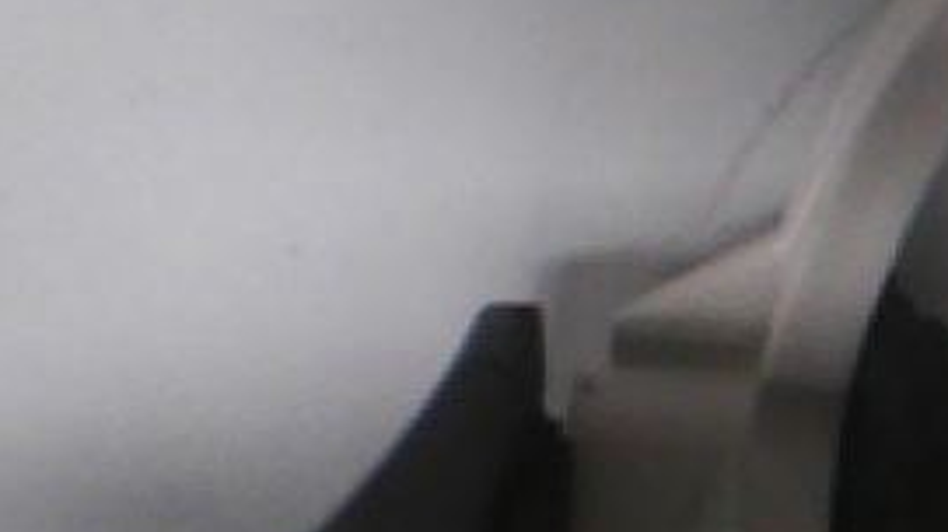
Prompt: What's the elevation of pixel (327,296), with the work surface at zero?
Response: 0.0 inches

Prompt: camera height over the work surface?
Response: 5.0 inches

